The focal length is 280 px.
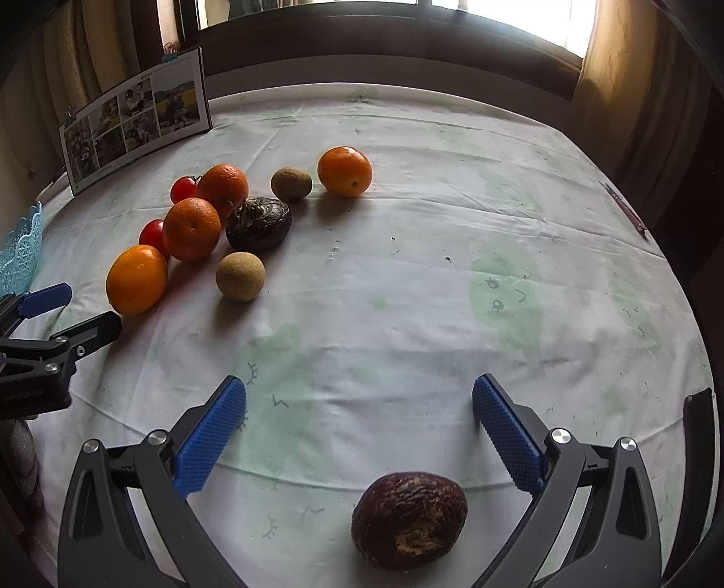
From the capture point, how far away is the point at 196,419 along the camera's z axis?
0.07 meters

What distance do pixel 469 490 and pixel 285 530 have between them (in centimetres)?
7.5

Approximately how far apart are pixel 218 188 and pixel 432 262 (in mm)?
145

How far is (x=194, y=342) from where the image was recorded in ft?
0.41

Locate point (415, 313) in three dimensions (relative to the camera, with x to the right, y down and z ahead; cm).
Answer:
(2.7, 0.7, 13.5)

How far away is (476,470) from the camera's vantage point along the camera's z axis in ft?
0.30

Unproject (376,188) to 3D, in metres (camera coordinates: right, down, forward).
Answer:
(0.013, -0.082, 0.197)

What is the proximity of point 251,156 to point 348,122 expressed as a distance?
0.12 metres

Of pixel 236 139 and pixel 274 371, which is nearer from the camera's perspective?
pixel 274 371

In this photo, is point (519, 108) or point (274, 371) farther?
point (519, 108)

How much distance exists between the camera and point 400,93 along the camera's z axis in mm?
335

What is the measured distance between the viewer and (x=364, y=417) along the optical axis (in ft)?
0.35

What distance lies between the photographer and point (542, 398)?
0.11 metres

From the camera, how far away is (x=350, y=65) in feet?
1.63

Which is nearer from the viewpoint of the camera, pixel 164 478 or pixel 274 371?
pixel 164 478

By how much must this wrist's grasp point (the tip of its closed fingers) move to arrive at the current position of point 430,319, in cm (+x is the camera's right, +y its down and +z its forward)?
(3.4, -2.6, 0.4)

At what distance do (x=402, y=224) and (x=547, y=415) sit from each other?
0.459 ft

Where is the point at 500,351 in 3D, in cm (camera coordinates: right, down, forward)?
(6.9, 2.6, 12.3)

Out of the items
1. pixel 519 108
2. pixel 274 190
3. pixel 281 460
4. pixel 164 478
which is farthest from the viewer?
pixel 519 108

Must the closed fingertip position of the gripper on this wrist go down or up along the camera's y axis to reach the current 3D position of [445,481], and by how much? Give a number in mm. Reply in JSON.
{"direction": "down", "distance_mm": 26}

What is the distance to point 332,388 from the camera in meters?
0.11

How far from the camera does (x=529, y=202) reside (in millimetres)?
197

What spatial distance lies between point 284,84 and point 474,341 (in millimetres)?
740

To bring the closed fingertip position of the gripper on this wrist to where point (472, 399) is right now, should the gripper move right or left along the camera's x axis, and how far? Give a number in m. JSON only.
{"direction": "right", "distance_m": 0.048}

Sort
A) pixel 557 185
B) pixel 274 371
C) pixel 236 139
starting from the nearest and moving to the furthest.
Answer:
1. pixel 274 371
2. pixel 557 185
3. pixel 236 139

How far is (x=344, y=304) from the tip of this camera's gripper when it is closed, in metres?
0.04

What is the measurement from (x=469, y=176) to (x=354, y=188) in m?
0.11
